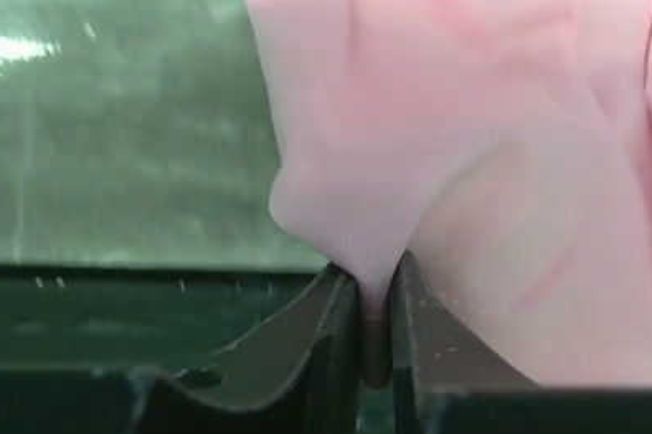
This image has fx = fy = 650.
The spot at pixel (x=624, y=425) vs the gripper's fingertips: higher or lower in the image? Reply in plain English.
The spot at pixel (x=624, y=425) is lower in the image.
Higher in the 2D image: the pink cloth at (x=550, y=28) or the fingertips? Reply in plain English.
The pink cloth at (x=550, y=28) is higher in the 2D image.
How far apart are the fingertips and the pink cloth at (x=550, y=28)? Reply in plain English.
The Euclidean distance from the gripper fingertips to the pink cloth at (x=550, y=28) is 13.1 cm.
